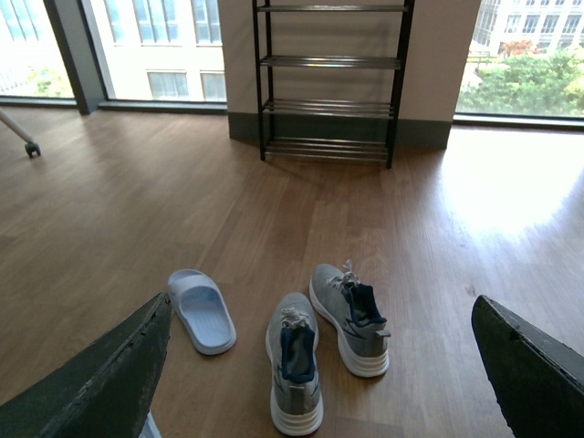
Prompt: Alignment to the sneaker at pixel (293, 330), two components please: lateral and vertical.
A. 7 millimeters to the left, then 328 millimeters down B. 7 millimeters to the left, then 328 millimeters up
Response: A.

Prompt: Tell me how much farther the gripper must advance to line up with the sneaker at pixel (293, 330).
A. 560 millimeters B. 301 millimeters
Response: B.

